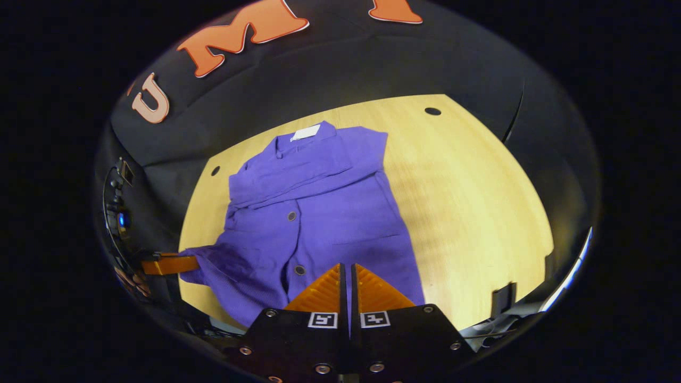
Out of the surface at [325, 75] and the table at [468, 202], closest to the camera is the table at [468, 202].
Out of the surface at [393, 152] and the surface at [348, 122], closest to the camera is the surface at [393, 152].
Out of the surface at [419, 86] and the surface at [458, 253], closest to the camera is the surface at [458, 253].
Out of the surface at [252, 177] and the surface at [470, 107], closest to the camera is the surface at [252, 177].
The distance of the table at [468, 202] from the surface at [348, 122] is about 41.8 centimeters.
